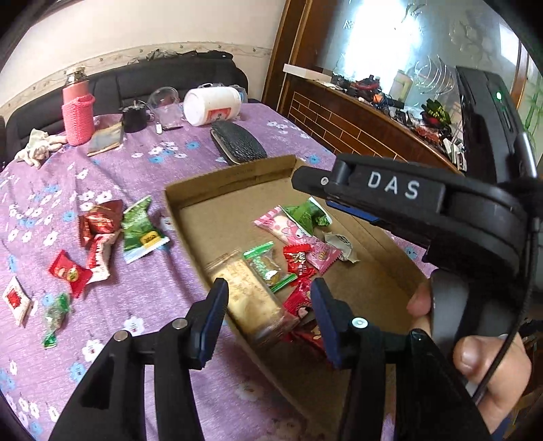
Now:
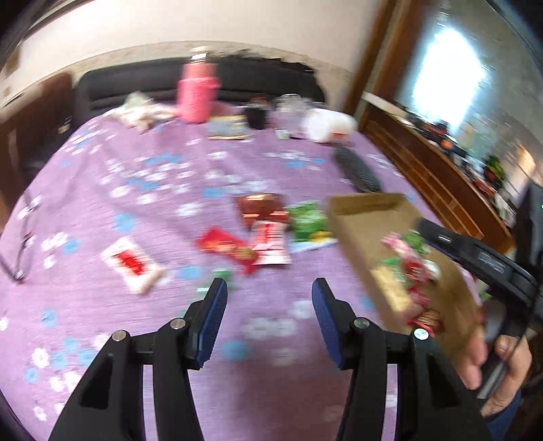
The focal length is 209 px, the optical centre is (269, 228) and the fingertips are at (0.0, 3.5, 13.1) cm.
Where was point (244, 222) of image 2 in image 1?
[82, 240]
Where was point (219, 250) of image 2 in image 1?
[59, 275]
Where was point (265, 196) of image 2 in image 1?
[99, 208]
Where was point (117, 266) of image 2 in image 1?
[10, 304]
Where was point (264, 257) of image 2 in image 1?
[92, 275]
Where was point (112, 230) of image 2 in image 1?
[8, 273]
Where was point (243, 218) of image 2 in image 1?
[81, 237]
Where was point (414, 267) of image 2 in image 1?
[300, 251]
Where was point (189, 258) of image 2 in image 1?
[46, 287]
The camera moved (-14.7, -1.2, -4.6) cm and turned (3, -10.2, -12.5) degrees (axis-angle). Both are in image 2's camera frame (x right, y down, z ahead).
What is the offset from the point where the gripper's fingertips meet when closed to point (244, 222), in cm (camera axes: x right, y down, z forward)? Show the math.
Match in image 1: (82, 240)
Lens distortion: too large to triangulate
Depth ≈ 24.3 cm
Right of the camera = (x − centre x) × depth / focal length = (244 − 269) × 24.3 / 209 = -2.9 cm
Down from the camera = (y − centre y) × depth / focal length = (222 − 228) × 24.3 / 209 = -0.7 cm
From the fingertips = (right, down, depth) − fingertips = (-2.9, -0.7, 24.3) − (0.0, 3.5, 13.1) = (-2.9, -4.2, 11.2) cm
Between the fingers? no
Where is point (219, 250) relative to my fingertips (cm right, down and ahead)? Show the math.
Match in image 1: (59, 275)
Lens distortion: too large to triangulate
Depth ≈ 20.8 cm
Right of the camera ≈ -5.2 cm
Down from the camera ≈ 2.2 cm
From the fingertips = (right, down, depth) − fingertips = (-5.2, 2.2, 20.8) − (0.0, 3.5, 13.1) = (-5.2, -1.3, 7.7) cm
Between the fingers? no
